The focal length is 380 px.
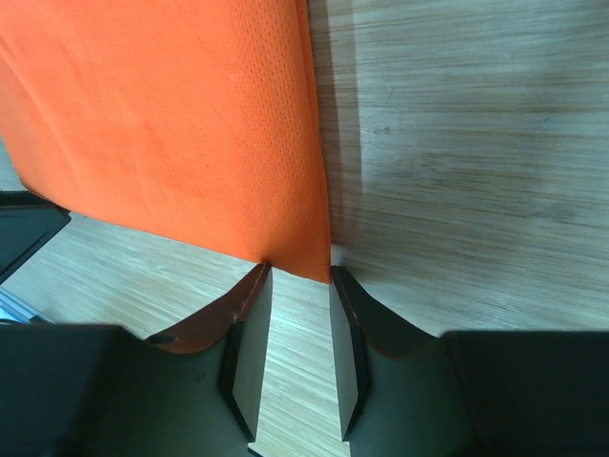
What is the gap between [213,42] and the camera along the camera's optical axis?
11.8 centimetres

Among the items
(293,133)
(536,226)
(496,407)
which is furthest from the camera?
(293,133)

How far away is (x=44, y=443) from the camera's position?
0.029m

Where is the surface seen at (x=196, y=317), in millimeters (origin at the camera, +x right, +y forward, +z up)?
(-26, 90, -21)

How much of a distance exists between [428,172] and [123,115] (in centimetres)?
13.0

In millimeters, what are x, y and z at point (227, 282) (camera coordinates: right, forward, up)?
(-42, 203, -29)

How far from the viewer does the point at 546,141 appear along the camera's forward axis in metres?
0.091

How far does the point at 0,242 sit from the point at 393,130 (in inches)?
9.10

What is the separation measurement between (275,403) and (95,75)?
0.208m

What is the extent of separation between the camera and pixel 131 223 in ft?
0.666

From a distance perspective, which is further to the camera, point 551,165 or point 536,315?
point 536,315

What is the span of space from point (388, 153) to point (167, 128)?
3.55 inches

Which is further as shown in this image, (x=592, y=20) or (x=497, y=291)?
(x=497, y=291)

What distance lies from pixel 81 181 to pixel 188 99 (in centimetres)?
10.7

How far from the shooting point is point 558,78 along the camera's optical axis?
83mm

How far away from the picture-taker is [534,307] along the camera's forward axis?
11.2 centimetres

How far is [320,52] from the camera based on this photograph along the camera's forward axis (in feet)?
0.368

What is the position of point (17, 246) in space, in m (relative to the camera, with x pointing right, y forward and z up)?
(-0.171, 0.221, -0.011)

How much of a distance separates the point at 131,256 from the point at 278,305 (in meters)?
0.129

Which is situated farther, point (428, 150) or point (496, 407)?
point (428, 150)

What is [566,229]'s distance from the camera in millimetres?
97

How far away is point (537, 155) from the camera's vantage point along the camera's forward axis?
0.093 metres

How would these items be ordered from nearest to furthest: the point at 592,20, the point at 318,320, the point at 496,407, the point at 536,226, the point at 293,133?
the point at 496,407
the point at 592,20
the point at 536,226
the point at 293,133
the point at 318,320
